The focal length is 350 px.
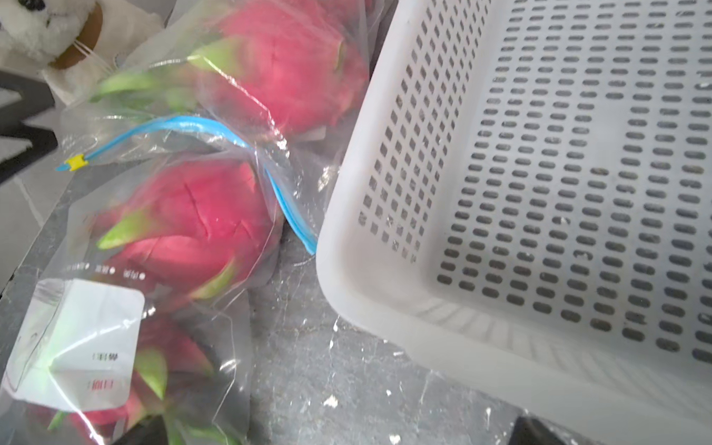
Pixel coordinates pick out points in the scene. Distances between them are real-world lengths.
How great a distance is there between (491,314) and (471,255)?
0.134ft

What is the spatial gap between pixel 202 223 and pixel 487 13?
27.4 cm

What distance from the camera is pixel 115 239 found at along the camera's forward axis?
220 mm

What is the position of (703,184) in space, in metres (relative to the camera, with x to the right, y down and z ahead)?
(0.208, -0.021, 0.220)

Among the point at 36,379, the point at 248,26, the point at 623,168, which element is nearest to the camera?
the point at 36,379

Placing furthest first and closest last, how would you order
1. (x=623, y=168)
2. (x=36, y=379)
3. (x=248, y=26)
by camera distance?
(x=248, y=26)
(x=623, y=168)
(x=36, y=379)

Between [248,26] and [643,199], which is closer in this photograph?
[643,199]

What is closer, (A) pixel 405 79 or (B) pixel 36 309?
(A) pixel 405 79

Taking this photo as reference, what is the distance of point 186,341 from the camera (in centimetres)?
24.1

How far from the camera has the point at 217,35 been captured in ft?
0.856

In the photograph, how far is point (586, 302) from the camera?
0.723ft

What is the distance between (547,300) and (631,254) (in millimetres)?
54

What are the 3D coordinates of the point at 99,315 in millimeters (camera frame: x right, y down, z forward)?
(-155, 53, 208)

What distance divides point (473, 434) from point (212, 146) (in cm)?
27.3

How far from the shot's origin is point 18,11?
0.976 ft

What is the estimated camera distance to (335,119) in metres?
0.299

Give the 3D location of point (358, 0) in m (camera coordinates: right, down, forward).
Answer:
(0.002, -0.183, 0.318)

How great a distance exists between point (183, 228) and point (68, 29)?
9.60 inches

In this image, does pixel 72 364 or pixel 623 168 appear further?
pixel 623 168

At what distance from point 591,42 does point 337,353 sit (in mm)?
292

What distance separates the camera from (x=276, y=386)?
0.280 m

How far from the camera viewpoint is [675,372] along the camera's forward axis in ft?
0.638

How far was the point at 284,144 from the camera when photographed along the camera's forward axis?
27.9 centimetres
